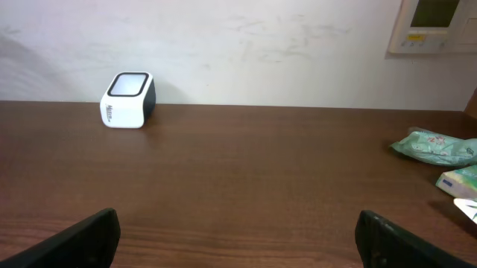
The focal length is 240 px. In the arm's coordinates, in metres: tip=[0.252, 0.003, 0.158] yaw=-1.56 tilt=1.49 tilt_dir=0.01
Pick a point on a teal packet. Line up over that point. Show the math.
Teal packet: pixel (437, 149)
Where the gripper would land: below the picture
Offset right in the picture ~ 0.326 m
Offset up in the picture ~ 0.263 m
Picture right, in the arm's axes = (cos(yaw), sin(yaw)) = (cos(-1.56), sin(-1.56)) = (0.011, -1.000)
Picture up, in the arm's axes = (-sin(yaw), cos(yaw)) = (1.000, 0.011)
Move = offset right * picture right + offset up * picture up = 0.326 * (0.011, -1.000) + 0.263 * (1.000, 0.011) = (0.267, -0.323) m
Goal = tip + move = (0.252, 0.003) + (0.267, -0.323) = (0.519, -0.320) m
Length of the move = sqrt(0.267**2 + (-0.323)**2) = 0.419 m
Already lined up (within 0.02 m)? 0.419 >= 0.02, so no
